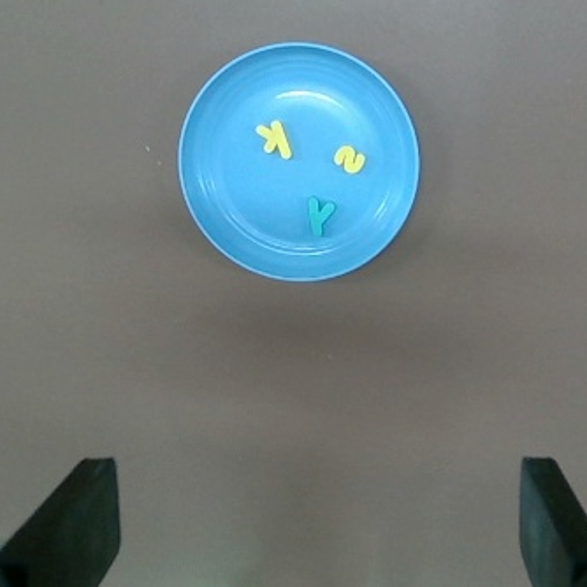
Along its own axes, the gripper should go toward the blue plate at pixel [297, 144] by 2 inches to the left and 3 inches up.
Counting only the direction the gripper points, the blue plate is ahead of the jaw tips by 17 inches.
